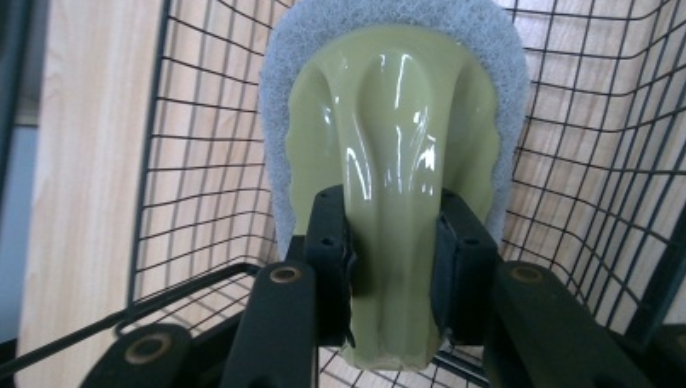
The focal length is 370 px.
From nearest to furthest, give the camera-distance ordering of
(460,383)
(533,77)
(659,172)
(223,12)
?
(659,172) < (533,77) < (460,383) < (223,12)

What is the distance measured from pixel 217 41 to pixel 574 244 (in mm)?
206

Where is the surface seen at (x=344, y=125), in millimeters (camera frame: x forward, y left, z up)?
(85, 0, 16)

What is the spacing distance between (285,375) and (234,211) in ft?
0.583

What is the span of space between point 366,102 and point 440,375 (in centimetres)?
14.8

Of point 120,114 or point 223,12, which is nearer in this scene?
point 223,12

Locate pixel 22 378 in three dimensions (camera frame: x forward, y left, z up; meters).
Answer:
(0.346, 0.299, -0.172)

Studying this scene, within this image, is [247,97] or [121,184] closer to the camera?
[247,97]

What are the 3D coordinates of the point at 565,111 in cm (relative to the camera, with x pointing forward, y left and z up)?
(14.1, -8.6, 3.2)

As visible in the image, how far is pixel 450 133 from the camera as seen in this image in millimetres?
94

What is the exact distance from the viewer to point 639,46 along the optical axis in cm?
13.1

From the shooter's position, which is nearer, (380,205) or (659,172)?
(380,205)

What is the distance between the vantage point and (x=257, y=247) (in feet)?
0.698

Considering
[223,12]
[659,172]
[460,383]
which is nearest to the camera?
[659,172]

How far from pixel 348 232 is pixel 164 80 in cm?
19.8

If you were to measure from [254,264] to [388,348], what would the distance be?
138mm

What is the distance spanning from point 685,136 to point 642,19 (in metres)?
0.044

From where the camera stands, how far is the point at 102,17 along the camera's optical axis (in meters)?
0.248

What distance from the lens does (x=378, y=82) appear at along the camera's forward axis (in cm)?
8.5

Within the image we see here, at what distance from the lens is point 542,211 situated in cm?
14.9

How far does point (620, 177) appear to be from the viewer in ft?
0.457

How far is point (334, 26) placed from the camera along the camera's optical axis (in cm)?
9.8

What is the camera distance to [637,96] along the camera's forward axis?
0.133 metres
